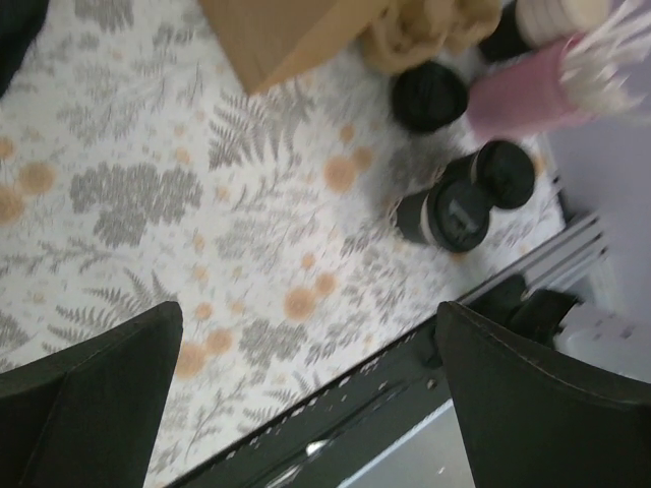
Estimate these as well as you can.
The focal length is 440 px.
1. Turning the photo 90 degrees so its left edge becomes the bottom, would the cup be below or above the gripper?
Above.
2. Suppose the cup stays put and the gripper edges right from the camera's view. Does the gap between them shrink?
Yes.
